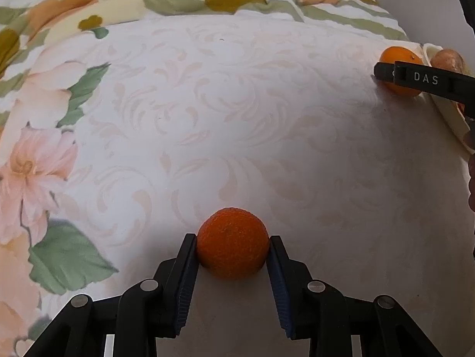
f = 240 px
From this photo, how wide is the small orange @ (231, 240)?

Around 3.3 centimeters, I'd say.

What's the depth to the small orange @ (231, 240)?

Depth: 10.1 centimeters.

